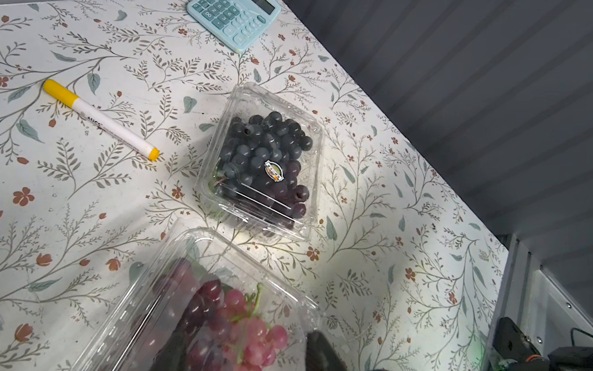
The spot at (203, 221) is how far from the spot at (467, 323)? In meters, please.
0.404m
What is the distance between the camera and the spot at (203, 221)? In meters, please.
0.326m
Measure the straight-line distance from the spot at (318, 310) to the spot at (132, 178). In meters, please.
0.251m
